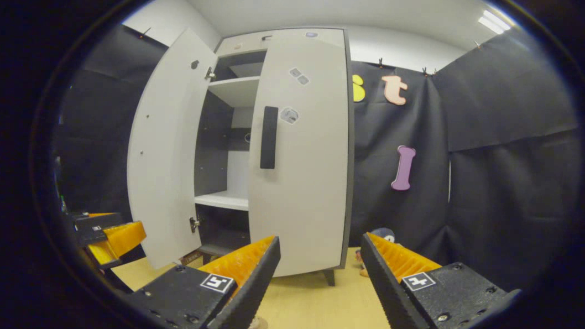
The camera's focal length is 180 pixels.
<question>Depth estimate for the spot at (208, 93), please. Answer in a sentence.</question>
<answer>The depth of the spot at (208, 93) is 0.574 meters.</answer>
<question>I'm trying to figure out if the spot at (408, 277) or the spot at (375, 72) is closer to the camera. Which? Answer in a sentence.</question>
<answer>Looking at the spot at (408, 277) and the spot at (375, 72), what sits nearer the lens is the spot at (408, 277).</answer>
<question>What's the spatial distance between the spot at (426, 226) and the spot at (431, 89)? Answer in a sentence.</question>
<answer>From the spot at (426, 226) to the spot at (431, 89) it is 1.090 meters.</answer>
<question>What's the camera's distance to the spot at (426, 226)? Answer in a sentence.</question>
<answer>The depth of the spot at (426, 226) is 0.839 meters.</answer>
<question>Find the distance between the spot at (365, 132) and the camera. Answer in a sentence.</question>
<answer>Along the camera's viewing axis, the spot at (365, 132) is 0.960 meters out.</answer>
